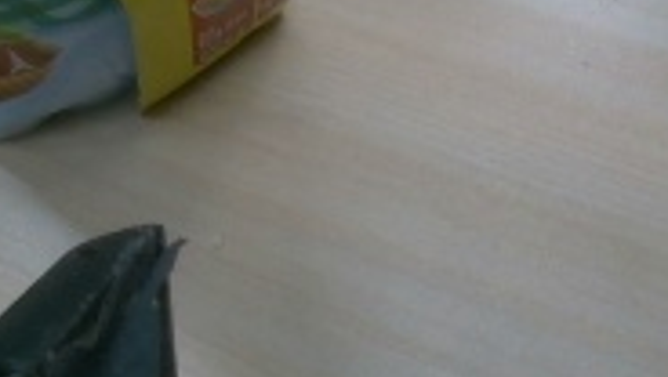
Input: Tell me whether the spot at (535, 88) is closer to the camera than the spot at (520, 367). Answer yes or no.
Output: No
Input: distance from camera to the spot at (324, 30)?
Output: 190 mm
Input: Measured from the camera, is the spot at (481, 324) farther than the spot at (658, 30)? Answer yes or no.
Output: No
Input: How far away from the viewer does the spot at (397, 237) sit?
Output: 156 mm
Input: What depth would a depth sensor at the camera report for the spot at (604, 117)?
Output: 168 mm
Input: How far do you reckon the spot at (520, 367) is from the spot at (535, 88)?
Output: 66 mm
